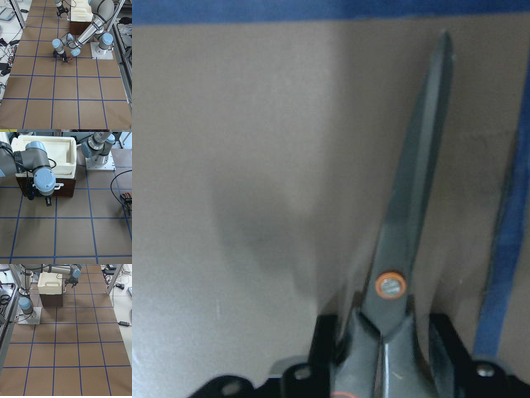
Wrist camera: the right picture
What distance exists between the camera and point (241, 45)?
0.109m

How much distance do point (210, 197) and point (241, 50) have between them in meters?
0.049

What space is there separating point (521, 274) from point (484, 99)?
0.226 feet

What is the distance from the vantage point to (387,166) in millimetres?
122

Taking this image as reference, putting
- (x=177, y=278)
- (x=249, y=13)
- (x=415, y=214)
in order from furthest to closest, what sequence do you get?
(x=177, y=278)
(x=415, y=214)
(x=249, y=13)

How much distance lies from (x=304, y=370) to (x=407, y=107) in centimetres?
8.3

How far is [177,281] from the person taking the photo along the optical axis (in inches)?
5.88

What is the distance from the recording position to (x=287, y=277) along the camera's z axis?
0.477ft

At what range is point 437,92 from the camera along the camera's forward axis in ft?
0.361

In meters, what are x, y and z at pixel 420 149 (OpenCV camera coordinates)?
(0.027, -0.015, 0.117)

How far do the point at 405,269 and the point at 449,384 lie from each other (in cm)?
3.9

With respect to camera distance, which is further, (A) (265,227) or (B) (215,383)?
(A) (265,227)

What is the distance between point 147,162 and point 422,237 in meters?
0.095

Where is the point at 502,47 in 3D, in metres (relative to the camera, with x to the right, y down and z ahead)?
(0.048, -0.042, 0.104)

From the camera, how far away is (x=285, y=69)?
11.1cm

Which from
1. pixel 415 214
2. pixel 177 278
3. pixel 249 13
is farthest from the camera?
pixel 177 278

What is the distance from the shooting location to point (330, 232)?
135 mm

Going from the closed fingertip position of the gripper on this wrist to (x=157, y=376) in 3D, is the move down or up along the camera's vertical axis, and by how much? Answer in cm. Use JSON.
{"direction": "down", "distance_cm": 2.1}

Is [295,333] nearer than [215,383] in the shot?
No

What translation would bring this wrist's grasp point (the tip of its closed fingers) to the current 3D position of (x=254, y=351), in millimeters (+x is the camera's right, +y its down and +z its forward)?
(-54, 6, 5)

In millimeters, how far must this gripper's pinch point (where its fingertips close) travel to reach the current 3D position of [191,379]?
88

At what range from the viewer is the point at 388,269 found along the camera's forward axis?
133 millimetres

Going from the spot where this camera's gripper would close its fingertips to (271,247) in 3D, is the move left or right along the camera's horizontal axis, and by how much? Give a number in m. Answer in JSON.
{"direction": "left", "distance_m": 0.043}

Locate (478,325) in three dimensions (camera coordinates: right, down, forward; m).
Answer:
(0.059, 0.051, 0.151)

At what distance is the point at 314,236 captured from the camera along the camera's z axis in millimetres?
136

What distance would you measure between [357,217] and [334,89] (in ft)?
0.144
